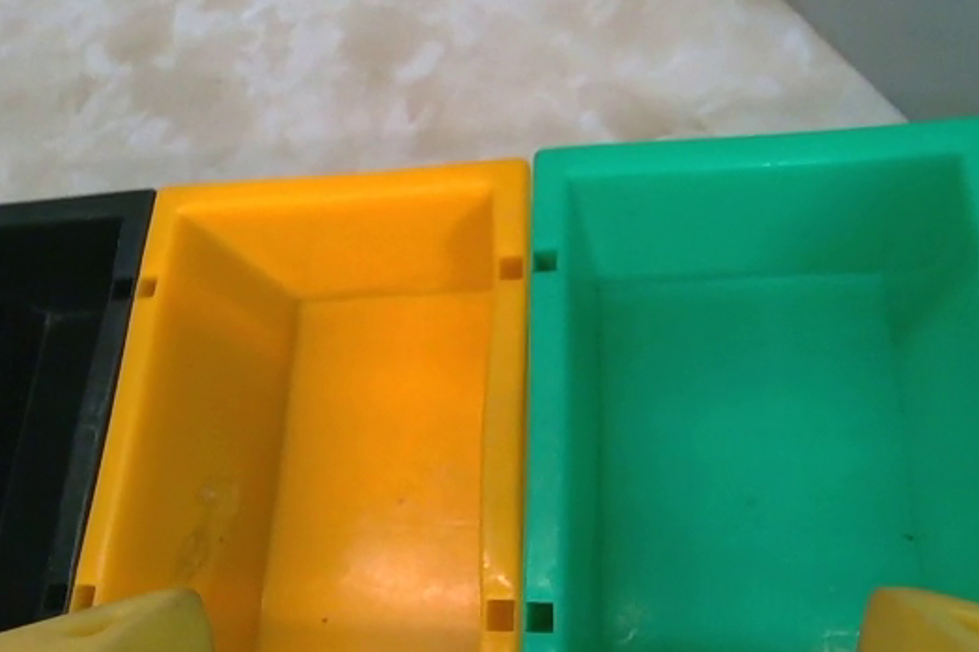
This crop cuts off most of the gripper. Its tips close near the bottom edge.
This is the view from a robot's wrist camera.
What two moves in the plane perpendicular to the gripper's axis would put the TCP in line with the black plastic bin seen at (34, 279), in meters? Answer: You'd move 0.186 m left and 0.023 m down.
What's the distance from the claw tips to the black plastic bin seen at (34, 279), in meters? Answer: Roughly 0.267 m.
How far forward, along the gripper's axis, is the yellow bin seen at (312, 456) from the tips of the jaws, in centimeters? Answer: Something like 16.1 cm.
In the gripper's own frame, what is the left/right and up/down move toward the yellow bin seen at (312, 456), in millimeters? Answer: You'd move 81 mm left and 83 mm down.
